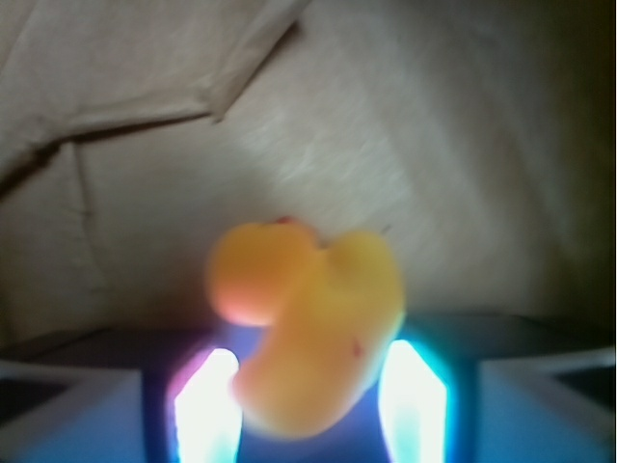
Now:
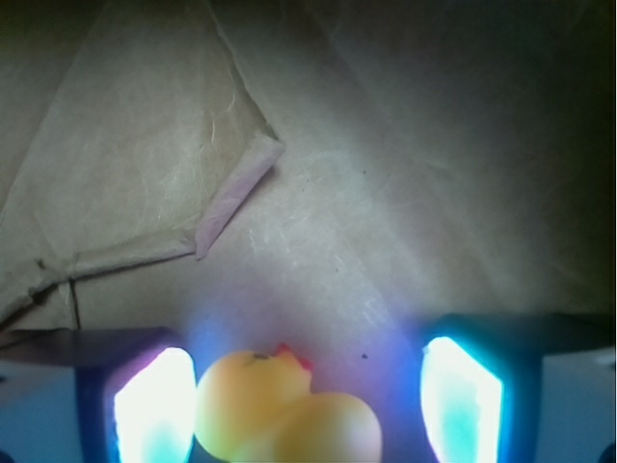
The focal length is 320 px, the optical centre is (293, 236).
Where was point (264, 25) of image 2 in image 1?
out of view
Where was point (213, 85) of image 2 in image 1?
out of view
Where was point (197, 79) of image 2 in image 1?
out of view
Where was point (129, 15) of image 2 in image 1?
out of view
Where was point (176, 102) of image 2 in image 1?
out of view
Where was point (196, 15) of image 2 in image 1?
out of view
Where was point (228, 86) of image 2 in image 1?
out of view
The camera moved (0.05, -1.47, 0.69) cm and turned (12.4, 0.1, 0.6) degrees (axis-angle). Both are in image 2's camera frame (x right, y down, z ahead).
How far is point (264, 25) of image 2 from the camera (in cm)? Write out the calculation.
Same point in image 1: out of view, so can't triangulate
Depth by eye ≈ 6.6 cm
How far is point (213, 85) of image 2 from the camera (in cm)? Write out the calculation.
Same point in image 1: out of view, so can't triangulate
Depth by eye ≈ 6.3 cm
